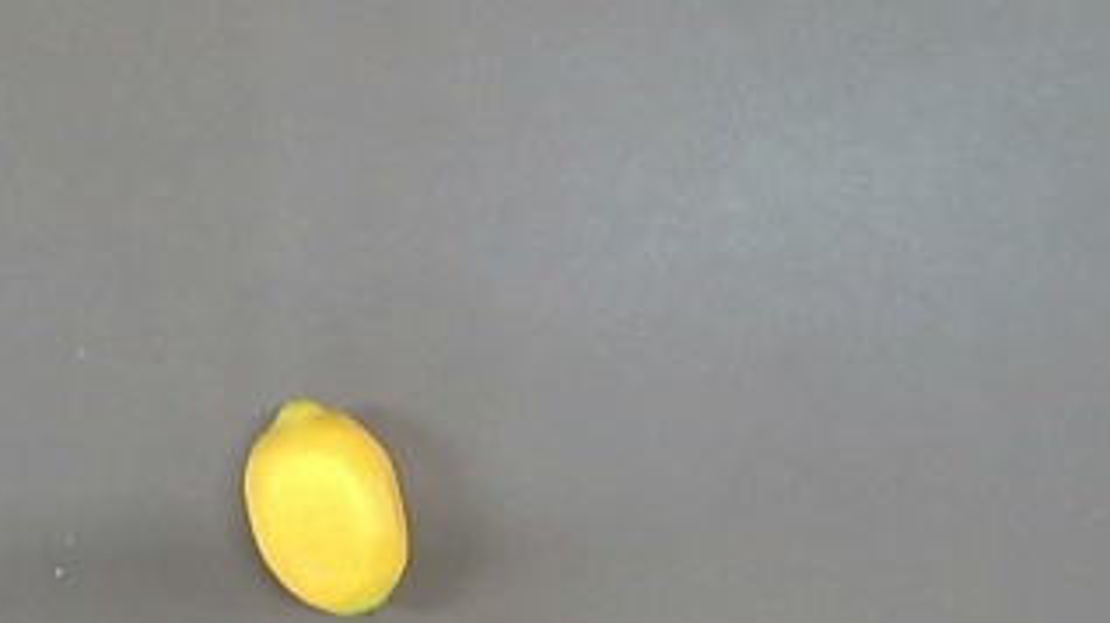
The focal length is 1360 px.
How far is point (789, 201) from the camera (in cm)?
56.6
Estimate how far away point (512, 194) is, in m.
0.570
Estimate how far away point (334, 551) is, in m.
0.545
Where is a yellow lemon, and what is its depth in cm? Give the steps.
Pixel: (330, 523)
Opposite edges: (301, 399), (348, 614)
Size in the image = √((348 − 301)² + (614 − 399)²) = 220 px
Physical size ≈ 9.0 cm
Depth = focal length × physical size ÷ size in the image = 1360 × 9.0 ÷ 220 = 55.6 cm
